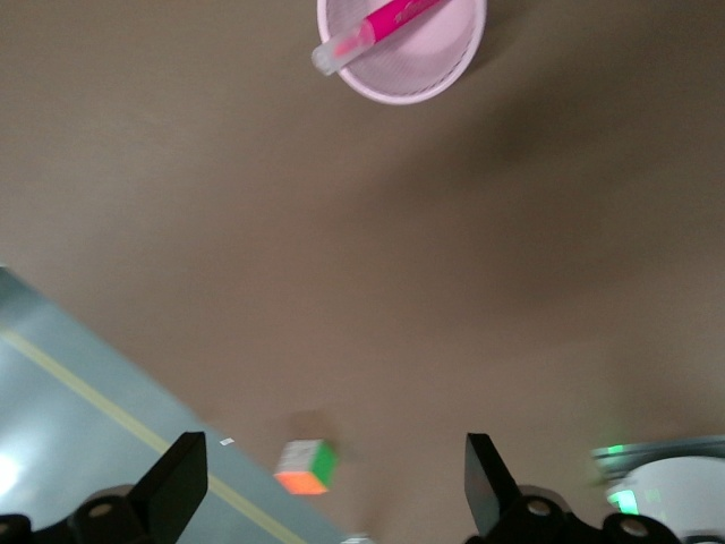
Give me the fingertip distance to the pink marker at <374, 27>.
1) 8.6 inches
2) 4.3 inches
1
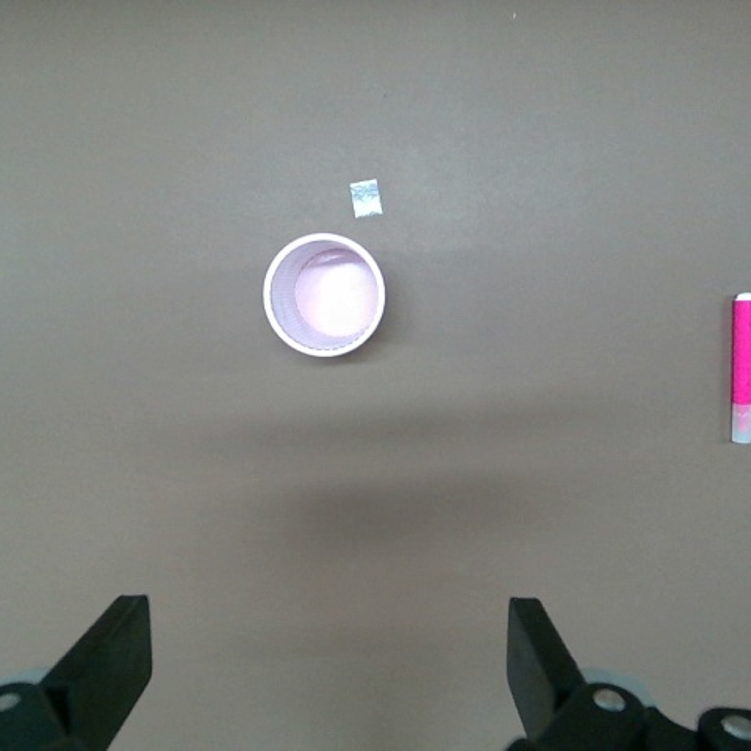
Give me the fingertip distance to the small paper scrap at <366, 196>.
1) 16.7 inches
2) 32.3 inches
1
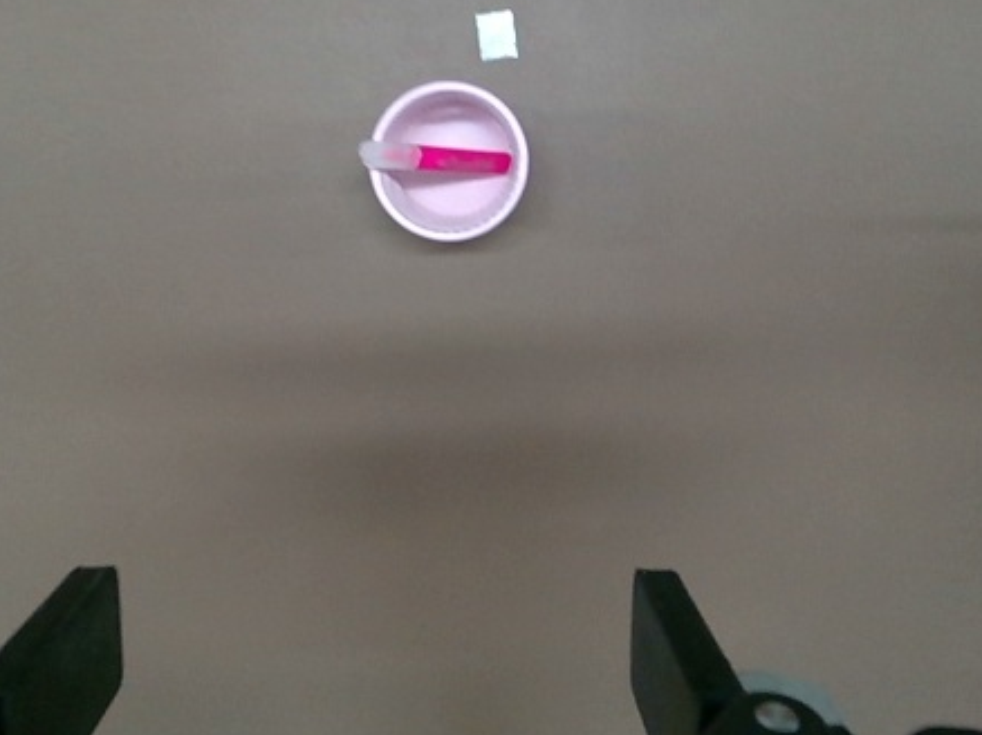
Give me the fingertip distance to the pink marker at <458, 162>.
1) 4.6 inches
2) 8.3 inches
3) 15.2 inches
3
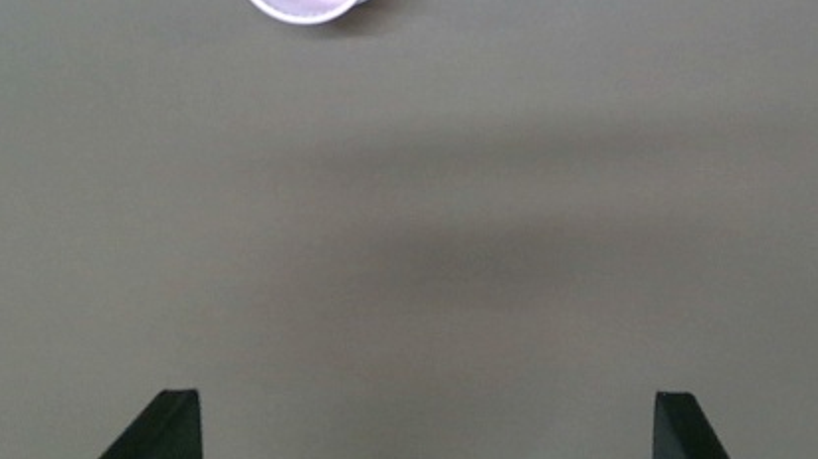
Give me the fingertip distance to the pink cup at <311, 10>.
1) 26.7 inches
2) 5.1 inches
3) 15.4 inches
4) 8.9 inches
3
